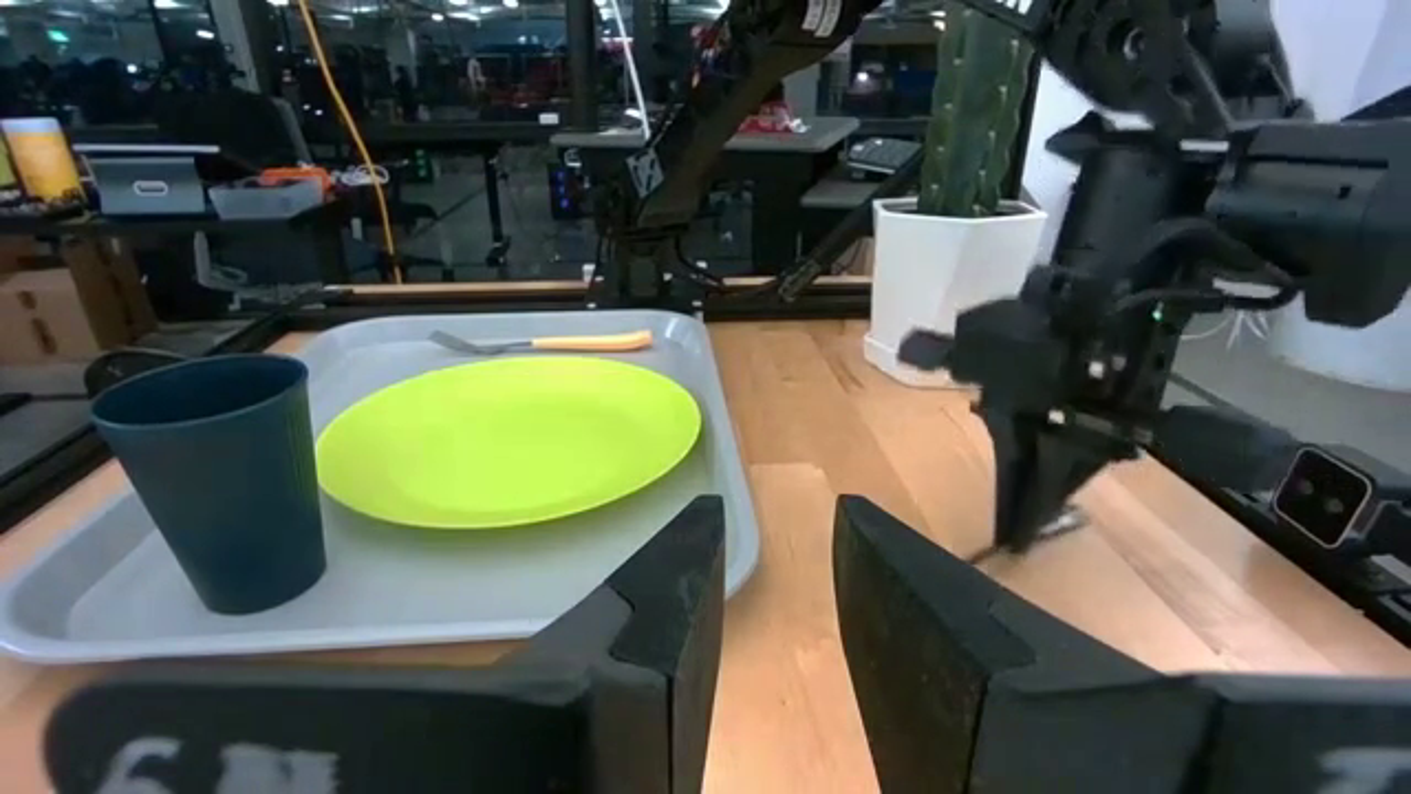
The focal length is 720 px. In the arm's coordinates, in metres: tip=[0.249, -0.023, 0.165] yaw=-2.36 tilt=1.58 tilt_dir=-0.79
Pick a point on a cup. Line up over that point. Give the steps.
Cup: pixel (203, 422)
Where the gripper would land: below the picture
Offset right in the picture ~ -0.213 m
Offset up in the picture ~ 0.169 m
Picture right, in the arm's axes = (cos(yaw), sin(yaw)) = (cos(-2.36), sin(-2.36)) = (-0.710, -0.704)
Picture up, in the arm's axes = (-sin(yaw), cos(yaw)) = (0.704, -0.710)
Move = offset right * picture right + offset up * picture up = -0.213 * (-0.710, -0.704) + 0.169 * (0.704, -0.710) = (0.270, 0.030) m
Goal = tip + move = (0.249, -0.023) + (0.270, 0.030) = (0.519, 0.007) m
Distance to move = sqrt(0.270**2 + 0.030**2) = 0.272 m
Lined up already (within 0.02 m)? 0.272 >= 0.02, so no
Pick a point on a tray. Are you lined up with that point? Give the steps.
Tray: pixel (419, 585)
Where the gripper would land: below the picture
Offset right in the picture ~ -0.151 m
Offset up in the picture ~ 0.207 m
Picture right, in the arm's axes = (cos(yaw), sin(yaw)) = (cos(-2.36), sin(-2.36)) = (-0.710, -0.704)
Picture up, in the arm's axes = (-sin(yaw), cos(yaw)) = (0.704, -0.710)
Move = offset right * picture right + offset up * picture up = -0.151 * (-0.710, -0.704) + 0.207 * (0.704, -0.710) = (0.253, -0.041) m
Goal = tip + move = (0.249, -0.023) + (0.253, -0.041) = (0.502, -0.064) m
Distance to move = sqrt(0.253**2 + (-0.041)**2) = 0.256 m
Lined up (within 0.02 m)? 0.256 >= 0.02, so no
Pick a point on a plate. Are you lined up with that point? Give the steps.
Plate: pixel (508, 442)
Where the gripper would land: below the picture
Offset right in the picture ~ -0.146 m
Offset up in the picture ~ 0.356 m
Picture right, in the arm's axes = (cos(yaw), sin(yaw)) = (cos(-2.36), sin(-2.36)) = (-0.710, -0.704)
Picture up, in the arm's axes = (-sin(yaw), cos(yaw)) = (0.704, -0.710)
Move = offset right * picture right + offset up * picture up = -0.146 * (-0.710, -0.704) + 0.356 * (0.704, -0.710) = (0.354, -0.150) m
Goal = tip + move = (0.249, -0.023) + (0.354, -0.150) = (0.603, -0.173) m
Distance to move = sqrt(0.354**2 + (-0.150)**2) = 0.384 m
Lined up (within 0.02 m)? 0.384 >= 0.02, so no
